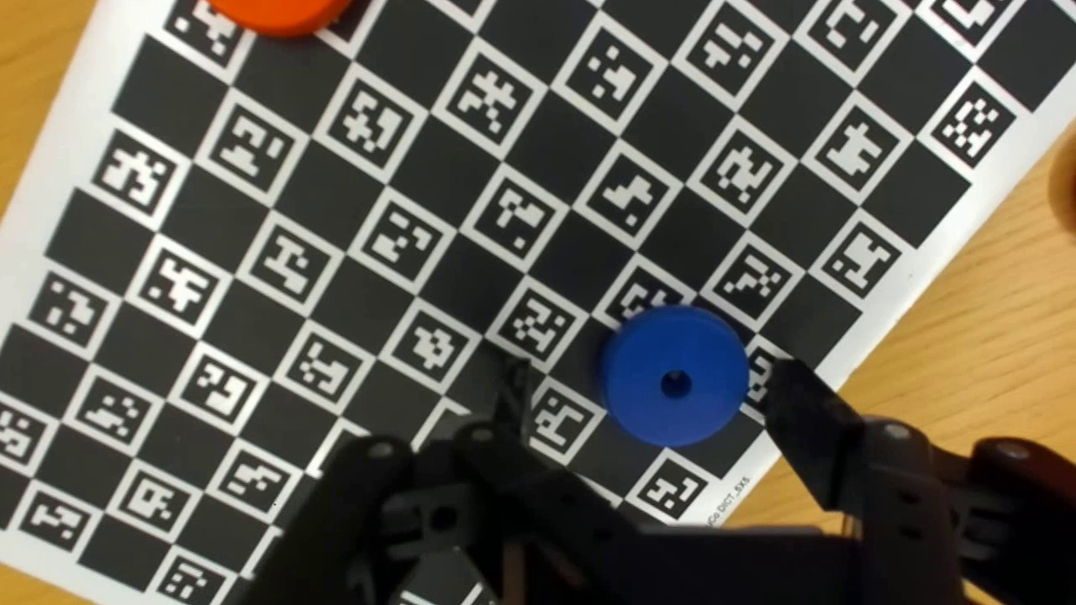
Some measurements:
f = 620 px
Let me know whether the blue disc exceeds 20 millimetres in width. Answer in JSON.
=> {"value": true}
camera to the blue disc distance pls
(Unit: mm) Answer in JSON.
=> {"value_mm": 153}
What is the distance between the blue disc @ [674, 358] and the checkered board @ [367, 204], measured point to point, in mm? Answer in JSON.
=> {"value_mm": 84}
